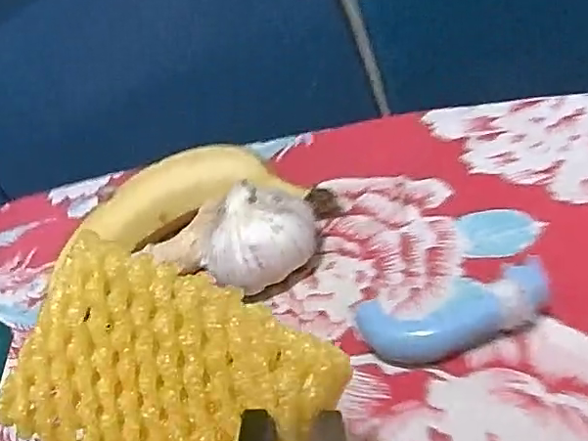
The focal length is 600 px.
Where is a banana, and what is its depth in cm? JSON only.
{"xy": [178, 185], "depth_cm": 32.4}
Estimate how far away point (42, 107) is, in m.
0.497
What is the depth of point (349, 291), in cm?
26.1
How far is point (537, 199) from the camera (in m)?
0.259
